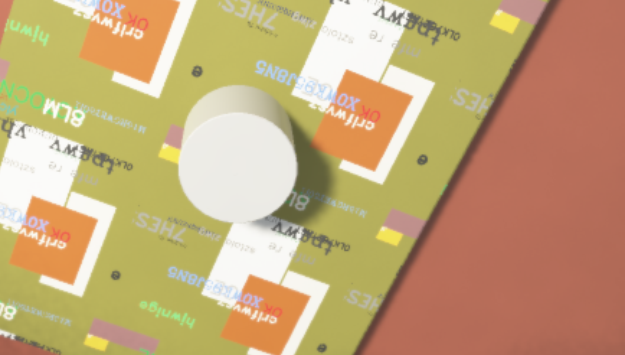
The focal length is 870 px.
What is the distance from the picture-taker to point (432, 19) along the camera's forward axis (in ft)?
0.889

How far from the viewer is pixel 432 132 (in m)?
0.285

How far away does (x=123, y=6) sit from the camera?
0.857 feet

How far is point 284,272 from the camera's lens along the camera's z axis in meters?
0.301

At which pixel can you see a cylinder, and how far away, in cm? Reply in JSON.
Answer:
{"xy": [238, 155], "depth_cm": 25.3}

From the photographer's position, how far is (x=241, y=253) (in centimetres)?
29.7

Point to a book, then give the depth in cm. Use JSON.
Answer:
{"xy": [282, 9], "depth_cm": 26.6}

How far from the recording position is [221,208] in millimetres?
259
